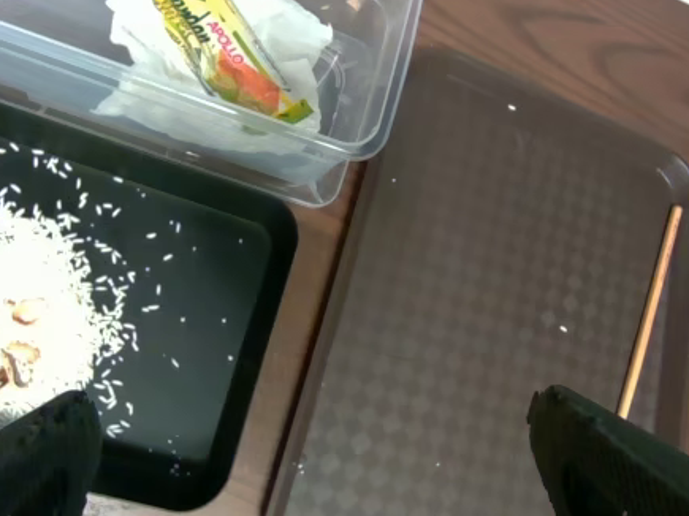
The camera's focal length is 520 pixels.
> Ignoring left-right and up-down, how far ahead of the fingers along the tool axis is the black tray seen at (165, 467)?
The black tray seen at (165, 467) is 15 cm ahead.
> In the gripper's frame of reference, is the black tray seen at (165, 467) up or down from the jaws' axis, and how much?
For the arm to point straight at the black tray seen at (165, 467), its up/down shift in the gripper frame is 19 cm down.
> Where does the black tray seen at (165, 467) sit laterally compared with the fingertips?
Roughly 9 cm left for the black tray seen at (165, 467).
